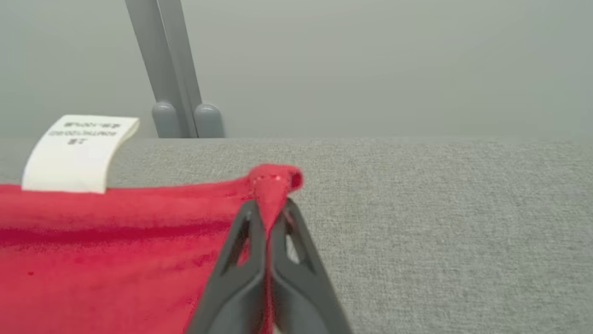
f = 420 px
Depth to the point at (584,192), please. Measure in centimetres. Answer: 24.8
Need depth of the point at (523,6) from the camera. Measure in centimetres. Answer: 48.6
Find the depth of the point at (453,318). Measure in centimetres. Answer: 18.2
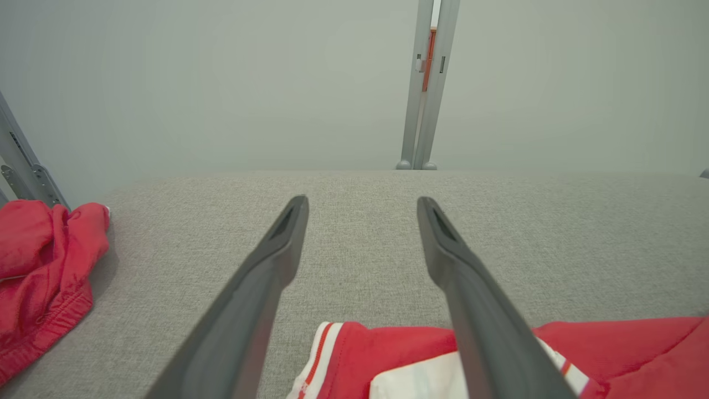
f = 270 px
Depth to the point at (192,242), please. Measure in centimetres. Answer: 26.2
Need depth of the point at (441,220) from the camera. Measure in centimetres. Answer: 9.1
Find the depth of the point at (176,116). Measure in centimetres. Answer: 64.2
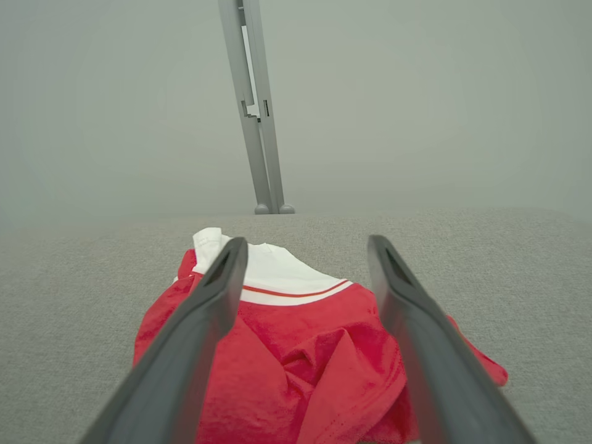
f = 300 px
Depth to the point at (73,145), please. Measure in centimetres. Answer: 79.2
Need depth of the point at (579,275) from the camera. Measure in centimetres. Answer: 30.8
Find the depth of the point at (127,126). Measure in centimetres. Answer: 74.7
